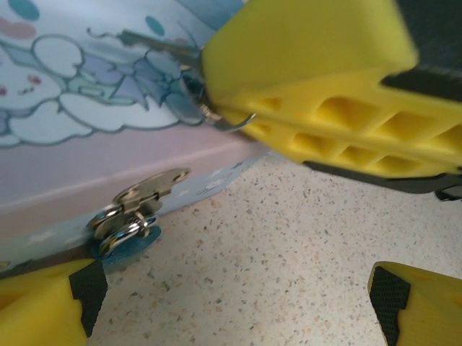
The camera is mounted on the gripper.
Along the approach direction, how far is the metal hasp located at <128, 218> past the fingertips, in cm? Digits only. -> 0.6
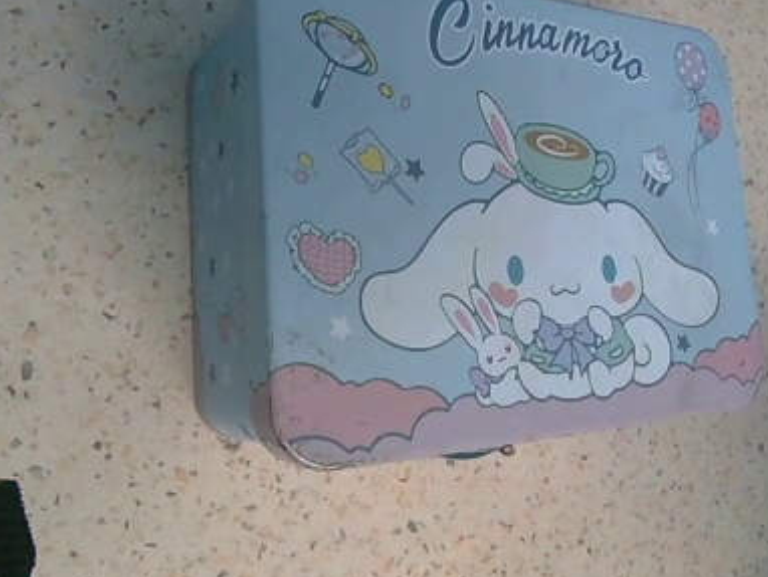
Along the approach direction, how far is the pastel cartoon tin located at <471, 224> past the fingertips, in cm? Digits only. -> 12.2
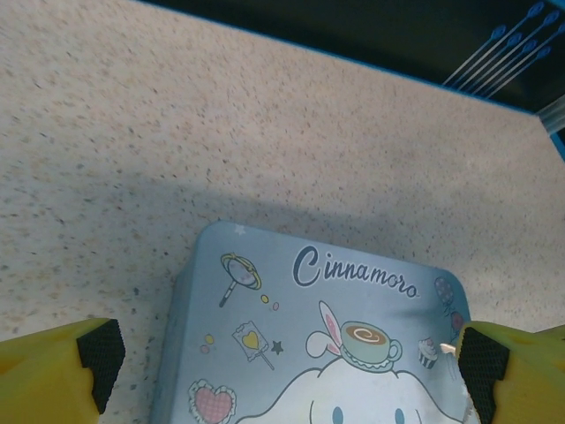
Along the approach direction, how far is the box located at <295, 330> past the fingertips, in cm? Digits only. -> 4.8
